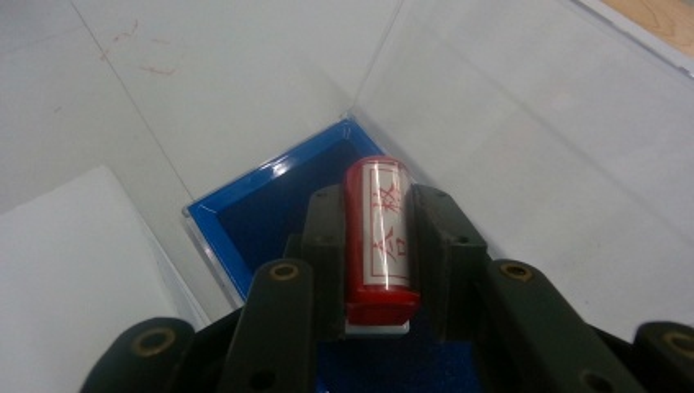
Operator: Need the closer of the surface at (483, 357) and the surface at (146, 99) to the camera.
Robot: surface at (483, 357)
Operator: What's the camera depth reading for the surface at (105, 187), in m? Just the number.
Robot: 0.161
Operator: Compute the norm of the vector from the surface at (658, 241) to the surface at (483, 357). (in m) Just the number.
Robot: 0.153
Operator: What's the z-distance of the surface at (256, 210) from the camera, in m? Just the number.
Robot: 0.145
Operator: From the camera, how far is the surface at (56, 117), in m? Just the number.
Robot: 0.179
Operator: does the surface at (658, 241) sit further than 0.4 m away from the lens
Yes or no?
Robot: no
Operator: What's the distance from my viewpoint to the surface at (604, 58), in m? Just the number.
Robot: 0.226
Operator: Distance between the surface at (604, 58) and the surface at (56, 117) please
(in m) Just the number.
Robot: 0.319
